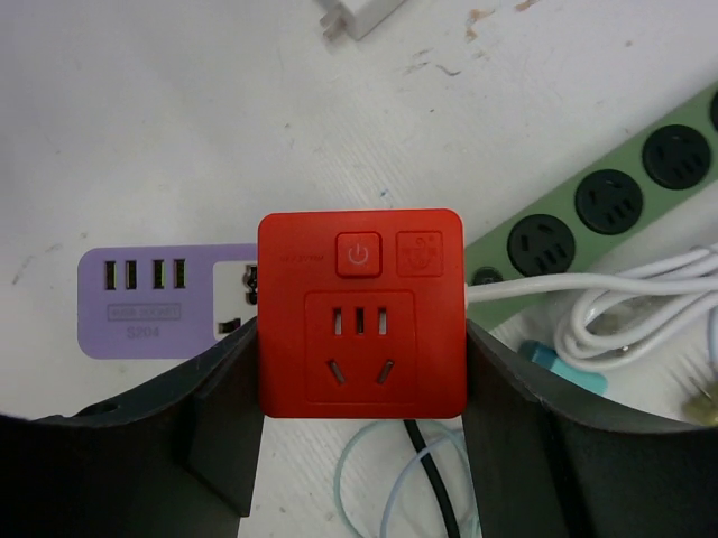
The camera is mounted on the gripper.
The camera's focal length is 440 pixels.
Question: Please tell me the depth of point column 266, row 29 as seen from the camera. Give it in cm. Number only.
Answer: 29.2

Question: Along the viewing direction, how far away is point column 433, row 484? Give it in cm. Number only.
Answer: 25.3

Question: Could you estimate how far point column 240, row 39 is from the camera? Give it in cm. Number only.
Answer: 29.3

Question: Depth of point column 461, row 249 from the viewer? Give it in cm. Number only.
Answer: 11.8

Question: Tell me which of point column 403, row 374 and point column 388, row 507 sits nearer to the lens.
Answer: point column 403, row 374

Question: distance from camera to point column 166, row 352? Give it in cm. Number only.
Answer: 18.6

